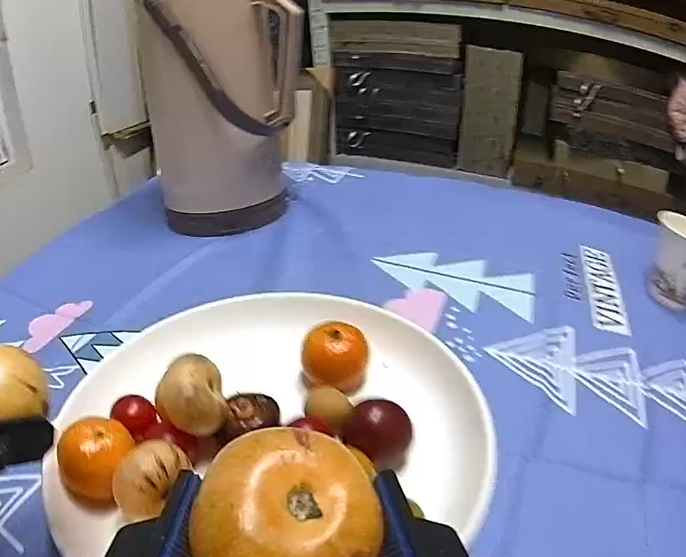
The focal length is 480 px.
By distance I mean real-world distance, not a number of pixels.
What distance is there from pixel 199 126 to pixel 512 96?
3.585ft

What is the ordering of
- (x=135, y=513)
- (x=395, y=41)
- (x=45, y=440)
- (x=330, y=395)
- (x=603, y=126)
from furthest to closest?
(x=395, y=41), (x=603, y=126), (x=330, y=395), (x=135, y=513), (x=45, y=440)

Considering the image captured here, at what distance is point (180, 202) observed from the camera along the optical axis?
554mm

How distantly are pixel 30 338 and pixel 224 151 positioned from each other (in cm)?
28.6

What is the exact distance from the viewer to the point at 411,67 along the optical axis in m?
1.35

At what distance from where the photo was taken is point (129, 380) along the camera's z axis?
0.30 m

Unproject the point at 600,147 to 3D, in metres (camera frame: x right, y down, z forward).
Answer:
(0.739, -0.402, 1.210)

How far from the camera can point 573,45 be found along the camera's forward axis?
115.7 cm

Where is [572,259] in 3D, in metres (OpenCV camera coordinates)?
(0.259, -0.030, 0.502)

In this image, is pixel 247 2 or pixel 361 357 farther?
pixel 247 2

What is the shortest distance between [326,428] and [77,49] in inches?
62.42

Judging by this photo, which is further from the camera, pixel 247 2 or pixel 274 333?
pixel 247 2

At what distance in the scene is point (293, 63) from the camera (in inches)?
19.82

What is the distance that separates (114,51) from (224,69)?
1287 millimetres

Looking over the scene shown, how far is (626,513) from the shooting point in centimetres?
22.9

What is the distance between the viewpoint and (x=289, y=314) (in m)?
0.36

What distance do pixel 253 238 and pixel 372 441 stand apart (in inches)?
13.85

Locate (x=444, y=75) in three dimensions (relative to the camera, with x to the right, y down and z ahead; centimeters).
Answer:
(31.0, -61.0, 132.8)

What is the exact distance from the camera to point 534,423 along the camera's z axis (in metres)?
0.30

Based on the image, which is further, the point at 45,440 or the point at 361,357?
the point at 361,357

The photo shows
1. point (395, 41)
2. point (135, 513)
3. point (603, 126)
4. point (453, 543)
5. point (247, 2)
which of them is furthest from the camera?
point (395, 41)

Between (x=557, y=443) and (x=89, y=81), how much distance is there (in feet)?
5.45

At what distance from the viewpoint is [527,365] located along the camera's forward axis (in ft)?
1.15
